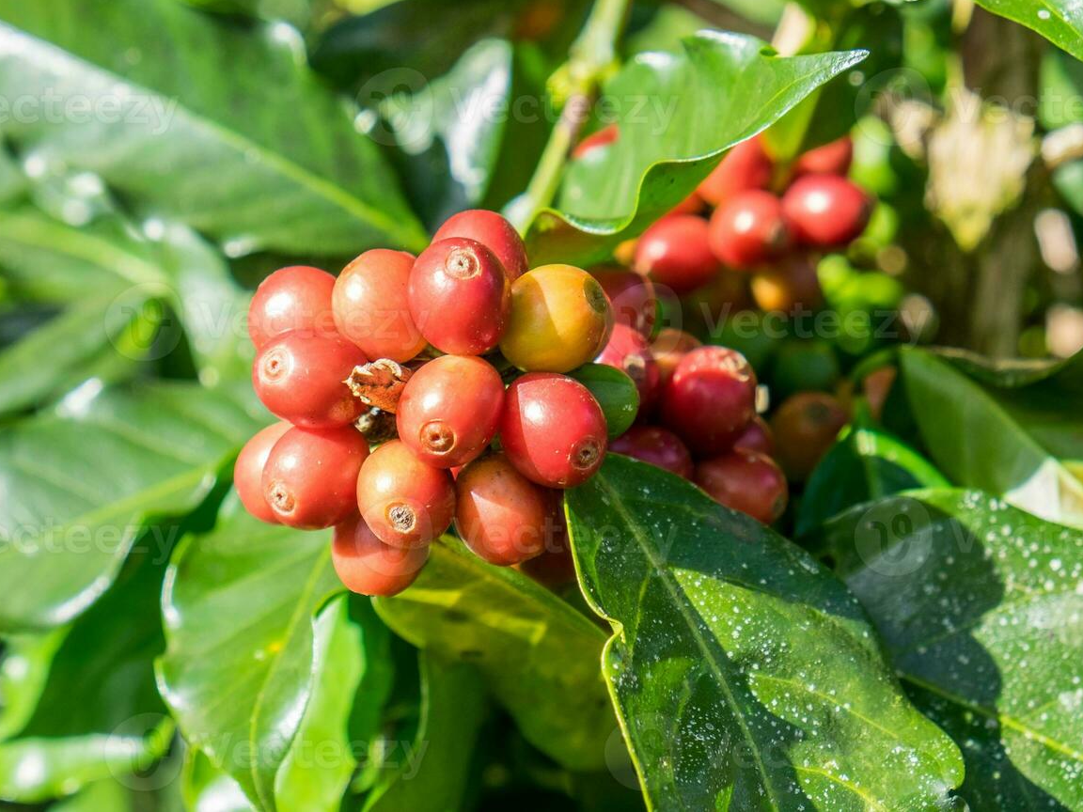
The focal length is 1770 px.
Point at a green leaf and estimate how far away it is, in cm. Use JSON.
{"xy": [147, 100], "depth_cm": 29.7}
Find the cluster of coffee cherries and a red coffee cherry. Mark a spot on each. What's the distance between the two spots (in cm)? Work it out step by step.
Cluster of coffee cherries: pixel (424, 400), depth ~ 20.6 cm
Red coffee cherry: pixel (461, 297), depth ~ 20.7 cm
Gap across the image ~ 1.3 cm
Depth gap = 20.7 - 20.6 = 0.1 cm
Distance = sqrt(gap across the image**2 + depth gap**2) = sqrt(1.3**2 + 0.1**2) = 1.3 cm
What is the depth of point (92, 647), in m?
0.299
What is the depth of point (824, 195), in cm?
28.5
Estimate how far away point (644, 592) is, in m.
0.218
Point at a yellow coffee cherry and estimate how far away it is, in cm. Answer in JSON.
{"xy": [556, 320], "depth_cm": 21.2}
